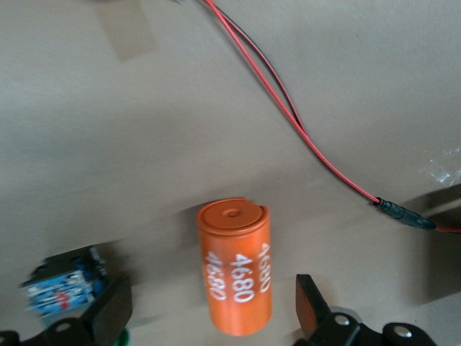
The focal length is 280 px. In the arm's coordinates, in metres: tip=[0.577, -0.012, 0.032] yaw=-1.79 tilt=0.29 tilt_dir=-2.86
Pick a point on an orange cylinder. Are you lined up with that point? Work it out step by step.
Orange cylinder: at (238, 271)
Where the gripper would land: (214, 277)
Gap right in the image ≈ 0.014 m
Gap up in the image ≈ 0.005 m
Image right, in the arm's axes = (cos(yaw), sin(yaw)) = (cos(-1.79), sin(-1.79)) = (-0.217, -0.976)
Image up, in the arm's axes = (-sin(yaw), cos(yaw)) = (0.976, -0.217)
Move = gap right × image right + gap up × image up = 0.014 × (-0.217, -0.976) + 0.005 × (0.976, -0.217) = (0.002, -0.015) m
Target = tip + move = (0.577, -0.012) + (0.002, -0.015) = (0.579, -0.027) m
Length of the move = √(0.002² + (-0.015)²) = 0.015 m
Lined up (within 0.02 m)? 0.015 < 0.02, so yes
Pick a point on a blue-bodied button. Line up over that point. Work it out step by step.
Blue-bodied button: at (62, 289)
Where the gripper would land: (214, 277)
Gap right in the image ≈ -0.092 m
Gap up in the image ≈ -0.005 m
Image right, in the arm's axes = (cos(yaw), sin(yaw)) = (cos(-1.79), sin(-1.79)) = (-0.217, -0.976)
Image up, in the arm's axes = (-sin(yaw), cos(yaw)) = (0.976, -0.217)
Move = gap right × image right + gap up × image up = -0.092 × (-0.217, -0.976) + (-0.005) × (0.976, -0.217) = (0.015, 0.091) m
Target = tip + move = (0.577, -0.012) + (0.015, 0.091) = (0.592, 0.079) m
Length of the move = √(0.015² + 0.091²) = 0.092 m
Lined up already (within 0.02 m)? 0.092 ≥ 0.02, so no
